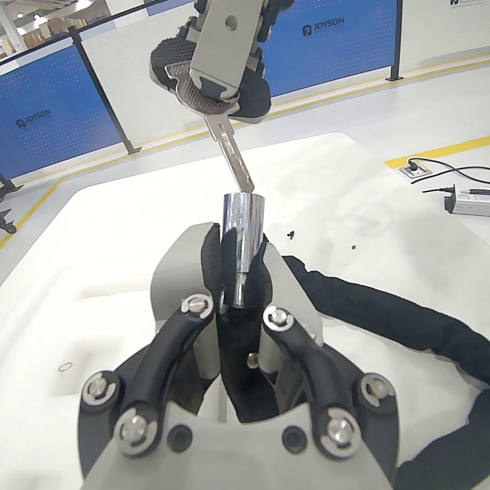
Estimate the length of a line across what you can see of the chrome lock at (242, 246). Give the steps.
True size ≈ 5.2 cm
Edge pixels: (240, 307), (244, 192)
Size in the image = √((244 − 240)² + (307 − 192)²) = 115 px
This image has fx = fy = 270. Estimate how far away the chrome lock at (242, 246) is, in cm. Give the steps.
Distance from the camera = focal length × true size ÷ size in the image = 270 × 5.2 ÷ 115 = 12.2 cm
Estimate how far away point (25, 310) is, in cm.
26.4
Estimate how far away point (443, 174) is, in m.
1.377
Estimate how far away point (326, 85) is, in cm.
276.5
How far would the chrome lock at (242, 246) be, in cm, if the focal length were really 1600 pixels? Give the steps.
Distance from the camera = focal length × true size ÷ size in the image = 1600 × 5.2 ÷ 115 = 72.3 cm
